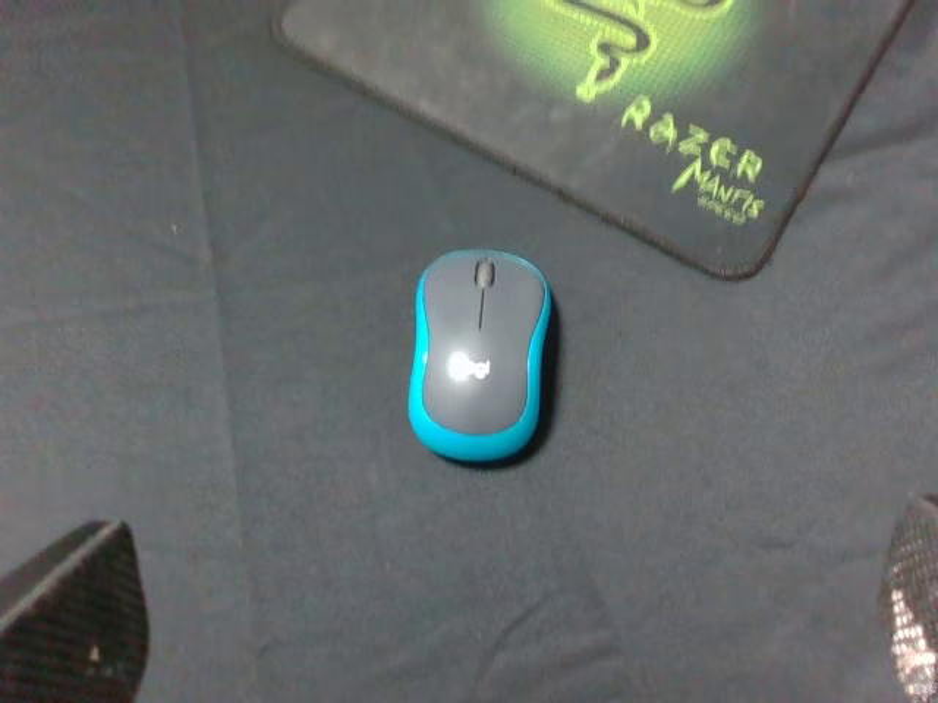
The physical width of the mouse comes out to 5.1 centimetres.
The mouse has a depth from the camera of 36.3 centimetres.
